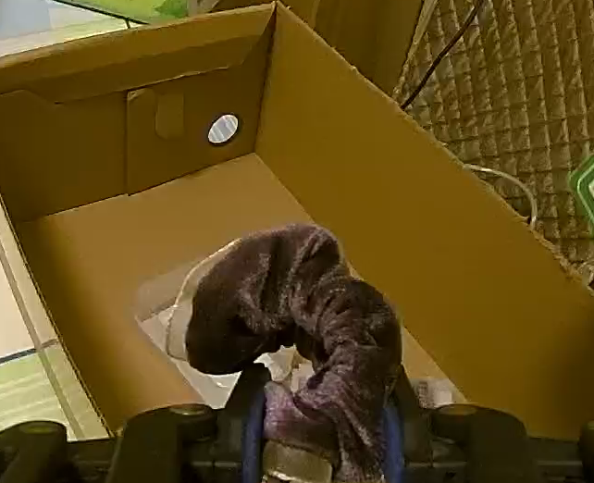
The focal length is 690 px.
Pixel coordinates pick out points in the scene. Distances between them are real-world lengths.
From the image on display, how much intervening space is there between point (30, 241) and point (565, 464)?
39.9 centimetres

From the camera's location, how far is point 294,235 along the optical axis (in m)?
0.151

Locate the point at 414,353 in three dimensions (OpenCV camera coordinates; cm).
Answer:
(7.1, 6.9, 41.8)

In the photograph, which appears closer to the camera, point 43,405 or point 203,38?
point 43,405

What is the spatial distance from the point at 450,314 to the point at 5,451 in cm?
32.7

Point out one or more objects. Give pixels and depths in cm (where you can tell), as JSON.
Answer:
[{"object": "quilted chair", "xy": [577, 50], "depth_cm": 72.4}, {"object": "clear plastic bag", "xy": [170, 300]}, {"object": "open cardboard box", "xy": [466, 216], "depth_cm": 35.0}]

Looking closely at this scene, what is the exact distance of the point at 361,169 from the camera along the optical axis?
41.6 cm

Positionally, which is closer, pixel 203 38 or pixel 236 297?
pixel 236 297

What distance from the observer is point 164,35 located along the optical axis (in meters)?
0.397

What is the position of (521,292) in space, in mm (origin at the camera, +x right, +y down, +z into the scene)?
(111, 26, 331)

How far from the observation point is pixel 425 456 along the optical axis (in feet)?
0.331

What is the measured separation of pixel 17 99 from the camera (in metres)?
0.369

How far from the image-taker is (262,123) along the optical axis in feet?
1.644

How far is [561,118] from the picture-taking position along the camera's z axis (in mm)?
764

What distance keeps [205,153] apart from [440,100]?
1.684 feet

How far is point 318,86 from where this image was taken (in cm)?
42.6

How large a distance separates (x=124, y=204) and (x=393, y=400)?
1.212ft
